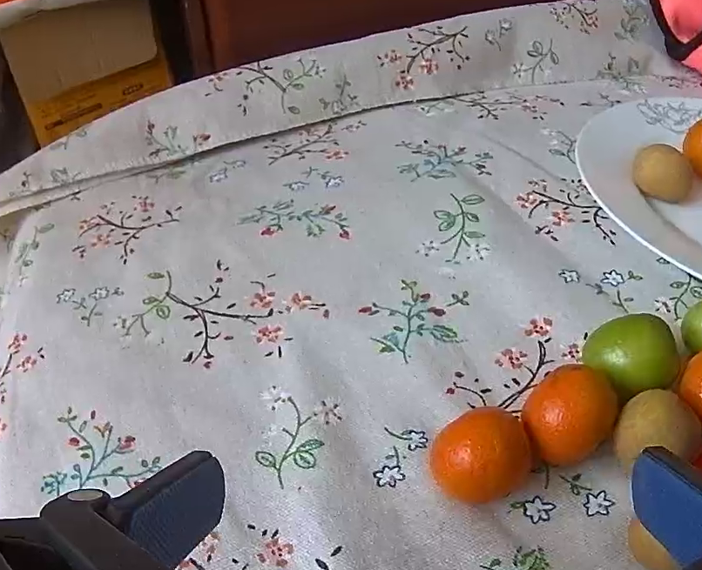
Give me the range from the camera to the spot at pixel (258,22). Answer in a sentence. Its depth is about 14.9 inches.
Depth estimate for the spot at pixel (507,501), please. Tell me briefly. Around 7.3 inches.
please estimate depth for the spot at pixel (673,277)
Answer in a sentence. The depth is 9.8 inches.
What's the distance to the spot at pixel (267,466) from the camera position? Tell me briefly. Approximately 8.1 inches.
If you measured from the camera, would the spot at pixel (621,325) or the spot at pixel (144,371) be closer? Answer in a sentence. I'd say the spot at pixel (621,325).
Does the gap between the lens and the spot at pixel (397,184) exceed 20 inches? no
